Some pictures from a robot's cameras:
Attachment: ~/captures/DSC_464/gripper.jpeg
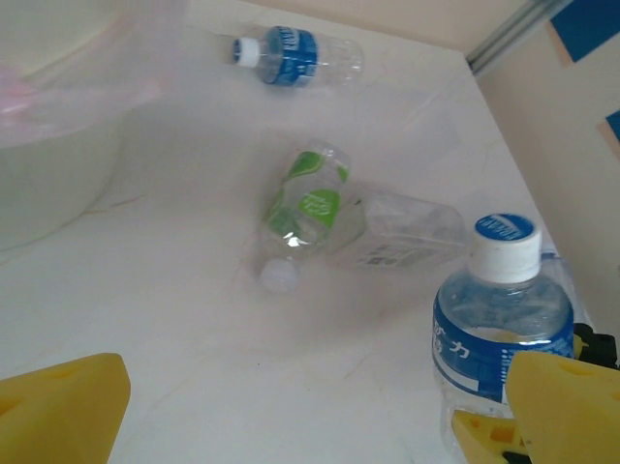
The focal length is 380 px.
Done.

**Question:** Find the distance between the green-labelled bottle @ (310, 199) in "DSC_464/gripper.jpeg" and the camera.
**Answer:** About 14.0 inches from the camera.

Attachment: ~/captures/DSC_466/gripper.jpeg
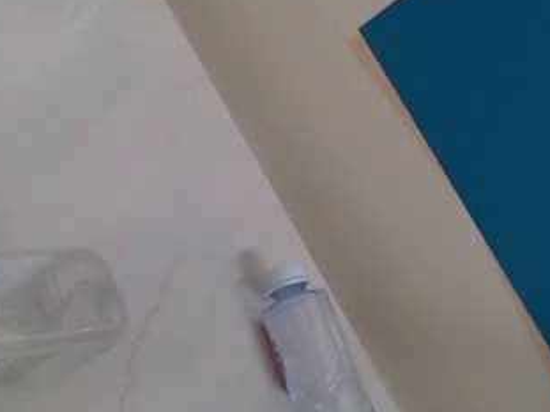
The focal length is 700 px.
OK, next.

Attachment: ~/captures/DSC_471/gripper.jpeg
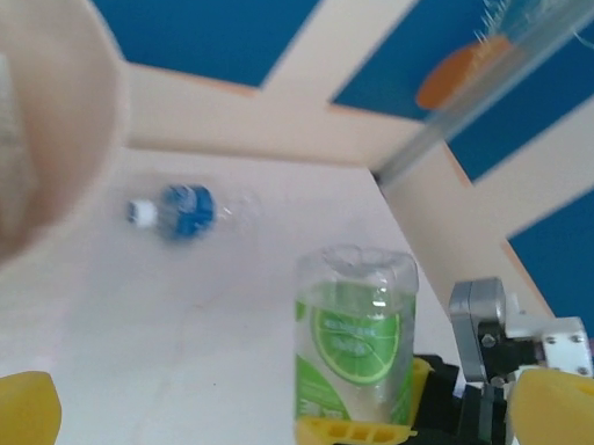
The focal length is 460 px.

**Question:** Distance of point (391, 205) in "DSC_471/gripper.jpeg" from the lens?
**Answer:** Looks like 37.3 inches.

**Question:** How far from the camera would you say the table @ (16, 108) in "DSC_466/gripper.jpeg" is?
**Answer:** About 19.0 inches from the camera.

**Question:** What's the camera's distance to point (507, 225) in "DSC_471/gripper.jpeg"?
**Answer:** Maybe 30.6 inches.

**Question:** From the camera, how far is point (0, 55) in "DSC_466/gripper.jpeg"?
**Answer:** The depth is 19.5 inches.

